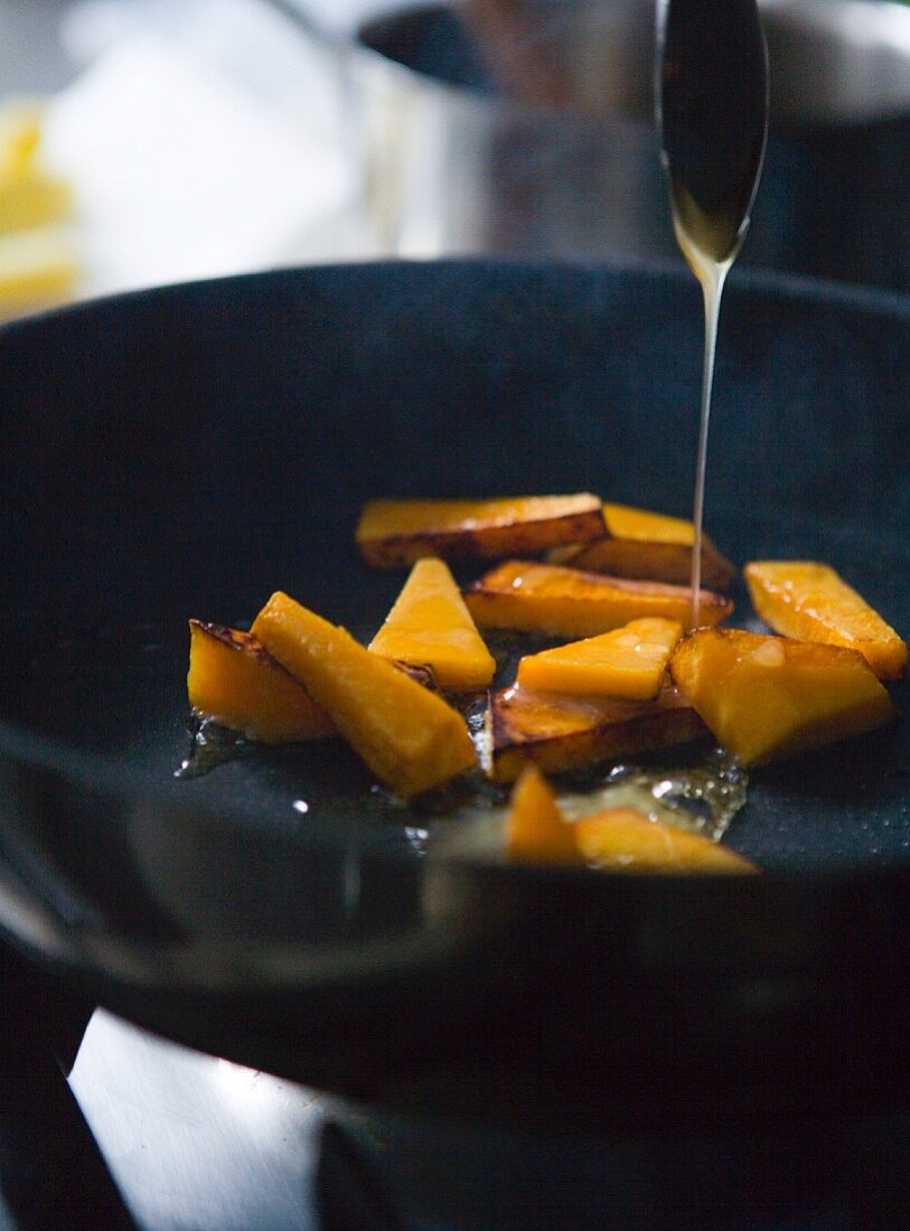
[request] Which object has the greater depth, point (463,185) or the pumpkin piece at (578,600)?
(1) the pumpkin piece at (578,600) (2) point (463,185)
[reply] (2)
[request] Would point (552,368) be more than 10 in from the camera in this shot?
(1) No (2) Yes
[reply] (2)
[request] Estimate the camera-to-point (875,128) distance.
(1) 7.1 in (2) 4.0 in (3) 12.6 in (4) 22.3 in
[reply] (4)
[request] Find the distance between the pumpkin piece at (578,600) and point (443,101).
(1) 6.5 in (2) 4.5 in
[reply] (1)
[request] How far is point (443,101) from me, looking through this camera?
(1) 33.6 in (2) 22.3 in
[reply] (2)
